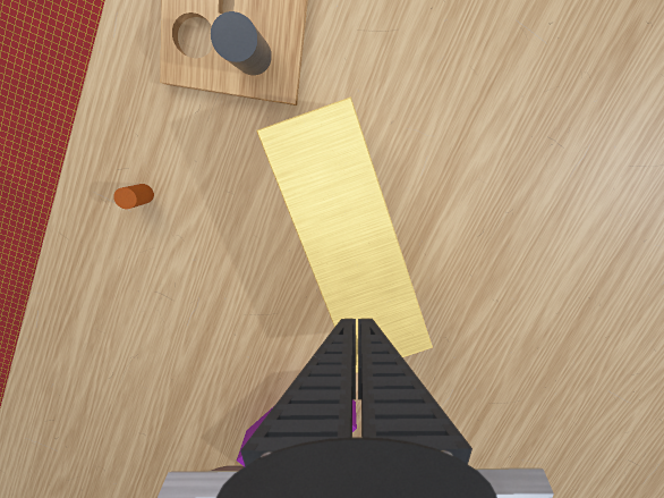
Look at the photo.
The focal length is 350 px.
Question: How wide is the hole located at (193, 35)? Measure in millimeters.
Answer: about 30mm

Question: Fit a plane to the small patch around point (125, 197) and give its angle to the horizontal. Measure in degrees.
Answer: about 0°

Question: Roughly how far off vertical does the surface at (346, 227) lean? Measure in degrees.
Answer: about 90°

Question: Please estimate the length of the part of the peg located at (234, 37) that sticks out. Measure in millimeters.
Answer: about 44mm

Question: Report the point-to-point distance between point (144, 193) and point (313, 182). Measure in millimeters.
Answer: about 144mm

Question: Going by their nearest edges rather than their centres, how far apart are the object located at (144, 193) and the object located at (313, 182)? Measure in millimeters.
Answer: about 110mm

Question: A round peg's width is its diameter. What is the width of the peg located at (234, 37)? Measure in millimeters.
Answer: about 28mm

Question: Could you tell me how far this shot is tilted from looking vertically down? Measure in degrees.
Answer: about 17°

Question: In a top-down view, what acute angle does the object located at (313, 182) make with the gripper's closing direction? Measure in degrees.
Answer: about 71°

